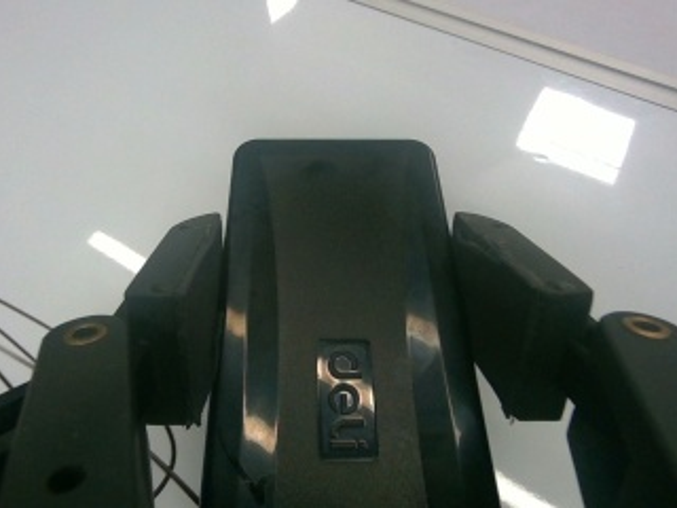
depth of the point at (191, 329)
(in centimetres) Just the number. 7.3
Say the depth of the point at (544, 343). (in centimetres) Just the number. 7.6
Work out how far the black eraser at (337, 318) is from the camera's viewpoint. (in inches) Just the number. 3.3
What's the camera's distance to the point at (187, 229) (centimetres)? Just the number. 9.2
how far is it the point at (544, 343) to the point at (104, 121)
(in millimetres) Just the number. 163
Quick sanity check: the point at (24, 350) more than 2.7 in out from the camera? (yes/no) Yes
